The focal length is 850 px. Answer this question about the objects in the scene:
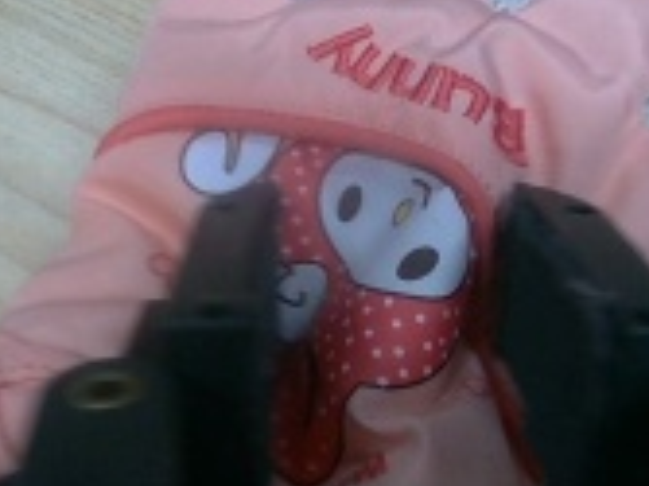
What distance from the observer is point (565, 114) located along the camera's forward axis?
0.112 m

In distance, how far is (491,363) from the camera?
0.323 ft

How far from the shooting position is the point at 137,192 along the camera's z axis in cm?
10.9

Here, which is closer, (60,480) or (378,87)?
(60,480)

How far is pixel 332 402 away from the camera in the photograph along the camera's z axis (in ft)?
0.312

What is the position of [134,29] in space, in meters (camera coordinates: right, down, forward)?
(-0.034, -0.039, 0.151)

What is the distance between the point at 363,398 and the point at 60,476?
4.2 centimetres

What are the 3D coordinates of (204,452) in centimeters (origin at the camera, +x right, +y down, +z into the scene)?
(-1.1, 1.9, 7.5)

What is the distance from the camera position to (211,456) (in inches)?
2.96

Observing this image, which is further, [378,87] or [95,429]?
[378,87]

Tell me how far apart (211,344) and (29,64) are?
0.093 m

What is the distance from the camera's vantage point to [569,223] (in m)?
0.090

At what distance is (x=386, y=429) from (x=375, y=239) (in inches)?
0.85

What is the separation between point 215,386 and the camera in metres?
0.074

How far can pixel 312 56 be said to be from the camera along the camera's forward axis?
0.112 m

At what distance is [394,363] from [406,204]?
19 millimetres

